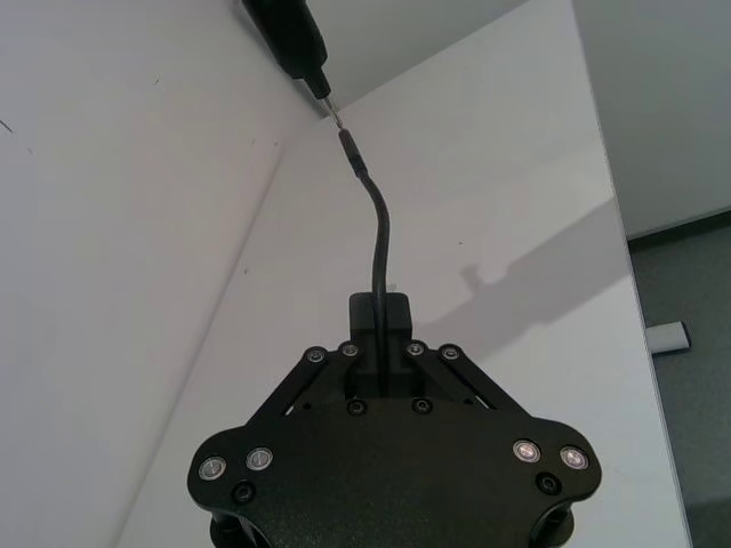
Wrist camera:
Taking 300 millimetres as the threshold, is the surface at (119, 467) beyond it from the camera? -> Yes
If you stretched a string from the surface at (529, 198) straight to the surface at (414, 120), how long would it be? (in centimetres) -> The distance from the surface at (529, 198) to the surface at (414, 120) is 31.5 centimetres.
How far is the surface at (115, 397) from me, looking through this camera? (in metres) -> The camera is separated from the surface at (115, 397) by 0.518 metres.
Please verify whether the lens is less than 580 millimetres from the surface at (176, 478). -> Yes
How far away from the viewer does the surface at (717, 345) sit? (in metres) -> The distance from the camera to the surface at (717, 345) is 1.011 metres.
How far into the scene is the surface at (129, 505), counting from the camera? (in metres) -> The camera is separated from the surface at (129, 505) by 0.486 metres.
